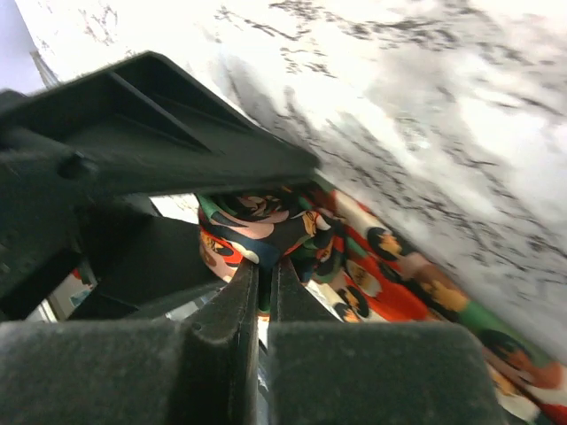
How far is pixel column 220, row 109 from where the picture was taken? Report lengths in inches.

It's about 5.3 inches away.

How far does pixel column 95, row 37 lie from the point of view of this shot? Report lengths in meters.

Approximately 0.284 meters.

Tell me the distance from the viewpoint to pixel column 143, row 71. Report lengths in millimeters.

Approximately 135 millimeters.

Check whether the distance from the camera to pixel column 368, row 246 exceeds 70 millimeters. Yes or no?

Yes

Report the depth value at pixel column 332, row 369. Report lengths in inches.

The depth is 1.2 inches.

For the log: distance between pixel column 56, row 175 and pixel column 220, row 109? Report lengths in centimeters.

Around 6.2 centimeters.

